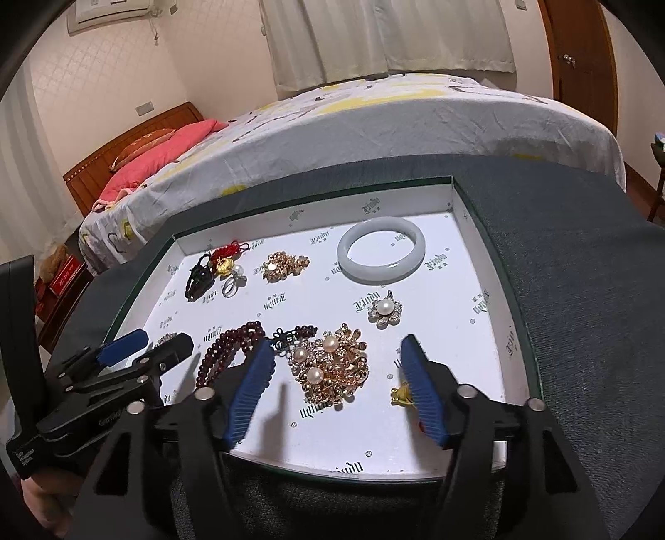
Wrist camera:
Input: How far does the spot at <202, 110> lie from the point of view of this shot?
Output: 162.8 centimeters
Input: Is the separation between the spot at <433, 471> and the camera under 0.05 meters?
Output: nope
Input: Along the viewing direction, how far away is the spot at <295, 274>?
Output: 20.6 centimeters
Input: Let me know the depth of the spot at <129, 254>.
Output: 74.6 centimeters
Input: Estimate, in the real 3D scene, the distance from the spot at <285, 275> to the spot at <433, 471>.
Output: 17.5 centimeters
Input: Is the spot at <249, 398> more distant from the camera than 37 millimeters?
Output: yep
